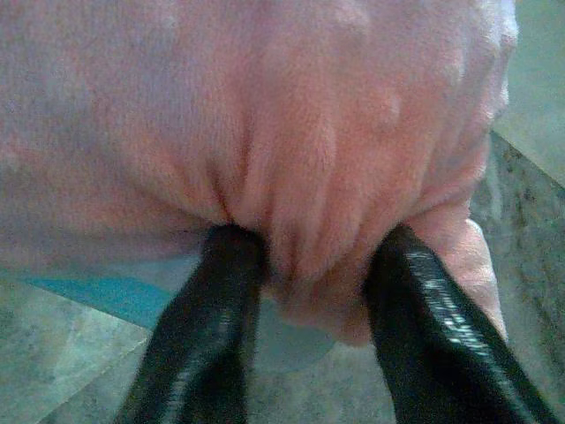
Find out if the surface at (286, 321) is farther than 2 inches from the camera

yes

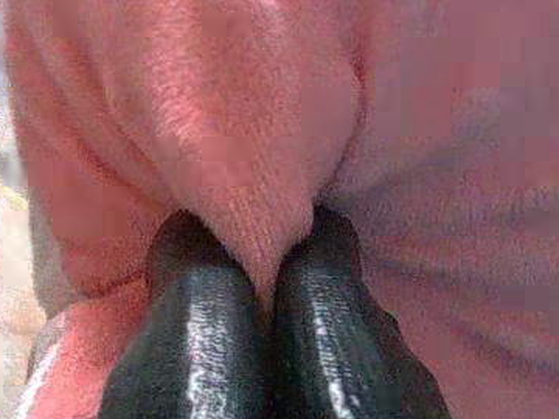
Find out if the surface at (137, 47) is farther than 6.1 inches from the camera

no

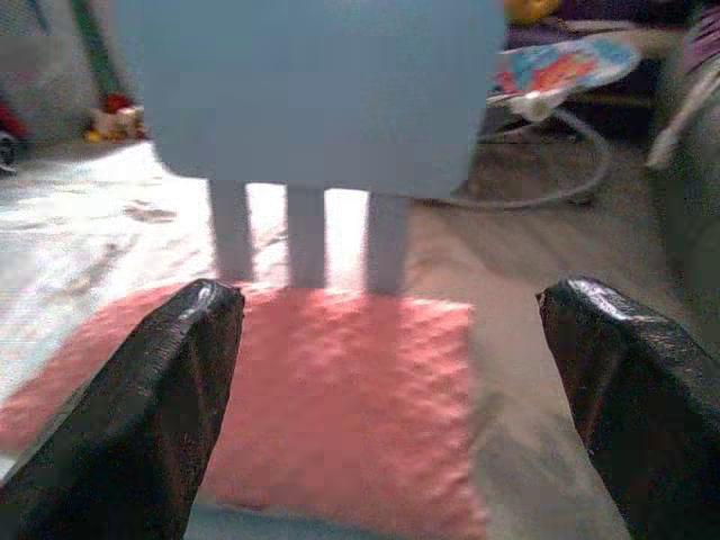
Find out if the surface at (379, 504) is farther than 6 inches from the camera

yes

